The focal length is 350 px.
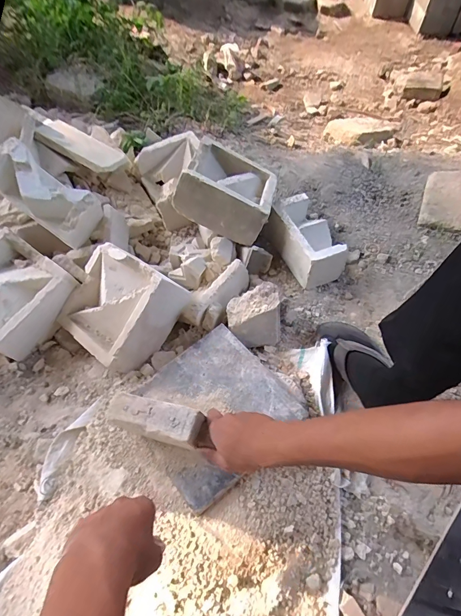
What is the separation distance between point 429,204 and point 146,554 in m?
0.960

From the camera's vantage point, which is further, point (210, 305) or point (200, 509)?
point (210, 305)

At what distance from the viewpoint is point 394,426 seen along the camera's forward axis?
304 millimetres

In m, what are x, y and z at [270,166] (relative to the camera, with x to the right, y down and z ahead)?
(0.120, -0.409, 1.072)

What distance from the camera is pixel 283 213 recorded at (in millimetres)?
828

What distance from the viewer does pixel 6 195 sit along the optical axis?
32.39 inches

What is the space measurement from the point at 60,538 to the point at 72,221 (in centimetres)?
58.2

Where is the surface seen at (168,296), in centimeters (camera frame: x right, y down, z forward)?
(-11.6, -1.8, 68.9)

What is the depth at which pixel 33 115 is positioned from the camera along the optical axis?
41.13 inches

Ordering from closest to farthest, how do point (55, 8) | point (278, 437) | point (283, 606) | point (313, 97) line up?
point (278, 437) → point (283, 606) → point (55, 8) → point (313, 97)

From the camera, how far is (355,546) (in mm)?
525

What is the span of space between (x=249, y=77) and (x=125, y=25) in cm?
59.3

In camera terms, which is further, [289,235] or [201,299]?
[289,235]

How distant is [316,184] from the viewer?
99.9cm

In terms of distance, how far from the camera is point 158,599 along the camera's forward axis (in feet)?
1.483

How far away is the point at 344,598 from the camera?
1.566ft

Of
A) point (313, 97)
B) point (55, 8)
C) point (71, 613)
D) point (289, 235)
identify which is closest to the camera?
point (71, 613)

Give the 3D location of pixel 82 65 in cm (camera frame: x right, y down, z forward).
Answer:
(-49.2, -80.7, 132.2)

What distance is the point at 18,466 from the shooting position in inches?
25.17

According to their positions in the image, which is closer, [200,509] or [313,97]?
[200,509]

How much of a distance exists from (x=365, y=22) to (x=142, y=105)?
160.6 cm

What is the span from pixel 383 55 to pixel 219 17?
2.930 feet

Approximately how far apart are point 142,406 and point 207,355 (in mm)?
189
